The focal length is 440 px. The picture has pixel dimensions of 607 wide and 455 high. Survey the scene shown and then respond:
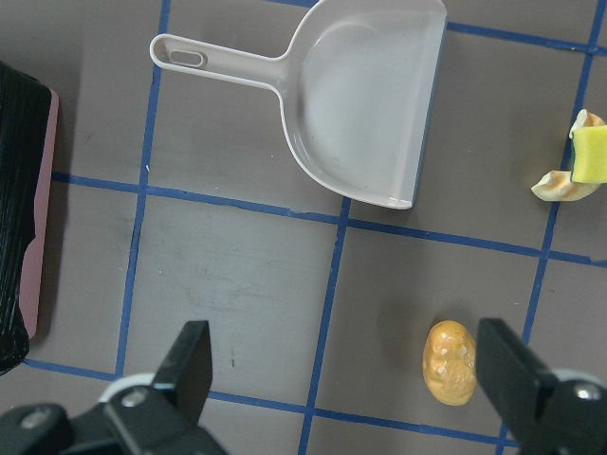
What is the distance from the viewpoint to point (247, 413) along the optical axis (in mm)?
545

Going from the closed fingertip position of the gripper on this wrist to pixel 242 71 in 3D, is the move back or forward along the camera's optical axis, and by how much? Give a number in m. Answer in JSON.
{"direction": "forward", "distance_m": 0.279}

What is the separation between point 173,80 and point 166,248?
19.6 cm

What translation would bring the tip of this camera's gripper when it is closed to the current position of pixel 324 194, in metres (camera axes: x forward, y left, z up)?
(0.358, -0.004, 0.074)

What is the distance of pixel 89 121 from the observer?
51.6 cm

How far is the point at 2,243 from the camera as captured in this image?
1.468 ft

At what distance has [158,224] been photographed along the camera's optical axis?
52.6 cm

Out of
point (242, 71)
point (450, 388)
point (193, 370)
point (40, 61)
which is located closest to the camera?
point (193, 370)

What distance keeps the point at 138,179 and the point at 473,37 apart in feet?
1.365

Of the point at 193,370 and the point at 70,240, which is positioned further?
the point at 70,240

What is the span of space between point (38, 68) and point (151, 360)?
0.369 metres

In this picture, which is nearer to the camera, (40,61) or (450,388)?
(450,388)

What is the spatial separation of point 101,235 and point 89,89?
0.170 m

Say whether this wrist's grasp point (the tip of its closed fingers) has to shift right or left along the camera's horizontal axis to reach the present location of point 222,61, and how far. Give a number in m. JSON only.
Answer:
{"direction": "left", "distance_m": 0.097}

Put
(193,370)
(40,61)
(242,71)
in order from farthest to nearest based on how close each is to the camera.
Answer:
(40,61), (242,71), (193,370)

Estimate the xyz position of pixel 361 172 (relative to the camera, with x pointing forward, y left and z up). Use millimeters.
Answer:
(511, -58, 62)

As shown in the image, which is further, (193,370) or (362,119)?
(362,119)

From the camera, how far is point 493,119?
505 mm

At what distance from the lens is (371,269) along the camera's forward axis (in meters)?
0.525

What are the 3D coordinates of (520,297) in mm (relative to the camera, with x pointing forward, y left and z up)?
(524, -247, -85)

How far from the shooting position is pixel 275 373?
0.540 meters

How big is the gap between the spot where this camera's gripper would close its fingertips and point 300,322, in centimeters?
38.3

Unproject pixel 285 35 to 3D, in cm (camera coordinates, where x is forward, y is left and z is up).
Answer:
(50.2, 2.9, 21.5)

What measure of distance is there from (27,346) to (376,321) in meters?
0.397

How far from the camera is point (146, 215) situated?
52.5 centimetres

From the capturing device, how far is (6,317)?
461 mm

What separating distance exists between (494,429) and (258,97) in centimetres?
49.0
